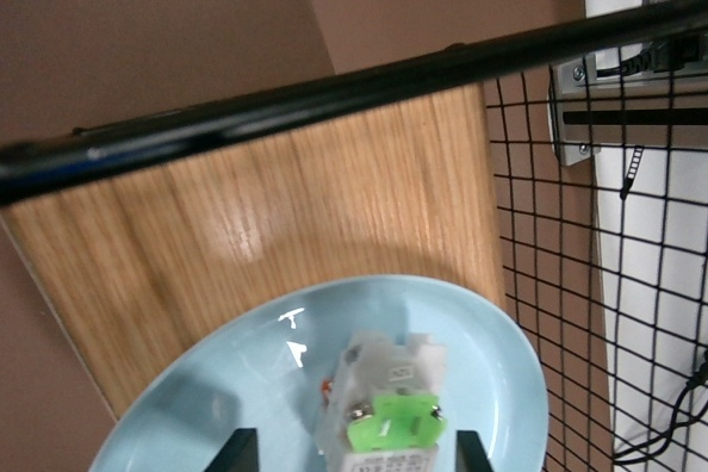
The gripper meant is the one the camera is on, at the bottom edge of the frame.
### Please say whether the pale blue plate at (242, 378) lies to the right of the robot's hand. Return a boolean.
False

